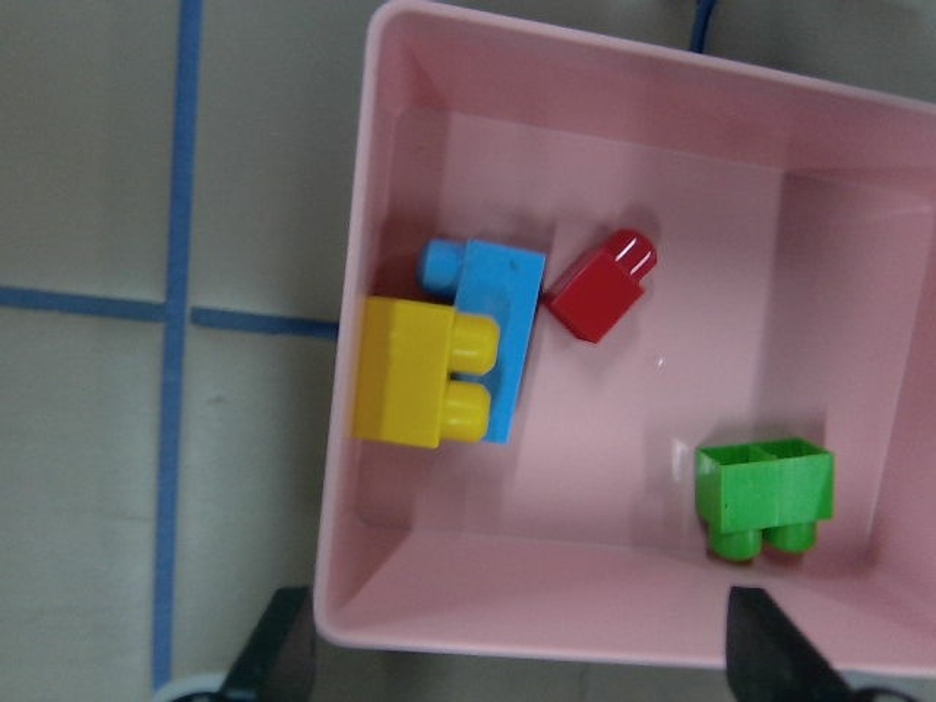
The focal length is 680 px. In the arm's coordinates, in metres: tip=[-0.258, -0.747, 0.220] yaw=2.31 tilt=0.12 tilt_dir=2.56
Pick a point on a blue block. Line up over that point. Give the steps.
Blue block: at (492, 278)
Spot straight below the gripper: (459, 446)
Gap right in the picture ≈ 0.019 m
Gap up in the picture ≈ 0.080 m
Picture right, in the arm's axes = (cos(yaw), sin(yaw)) = (cos(2.31), sin(2.31)) = (-0.674, 0.739)
Picture up, in the arm's axes = (-sin(yaw), cos(yaw)) = (-0.739, -0.674)
Move = gap right × picture right + gap up × picture up = 0.019 × (-0.674, 0.739) + 0.080 × (-0.739, -0.674) = (-0.072, -0.040) m
Target = tip + move = (-0.258, -0.747) + (-0.072, -0.040) = (-0.330, -0.787) m
Distance to move = √((-0.072)² + (-0.040)²) = 0.082 m
Lined up before moving (within 0.02 m)? 0.082 ≥ 0.02, so no
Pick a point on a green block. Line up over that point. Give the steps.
Green block: at (768, 489)
Spot straight below the gripper: (459, 446)
Gap right in the picture ≈ 0.164 m
Gap up in the picture ≈ -0.033 m
Picture right, in the arm's axes = (cos(yaw), sin(yaw)) = (cos(2.31), sin(2.31)) = (-0.674, 0.739)
Picture up, in the arm's axes = (-sin(yaw), cos(yaw)) = (-0.739, -0.674)
Move = gap right × picture right + gap up × picture up = 0.164 × (-0.674, 0.739) + (-0.033) × (-0.739, -0.674) = (-0.086, 0.143) m
Target = tip + move = (-0.258, -0.747) + (-0.086, 0.143) = (-0.344, -0.604) m
Distance to move = √((-0.086)² + 0.143²) = 0.167 m
Lined up before moving (within 0.02 m)? 0.167 ≥ 0.02, so no
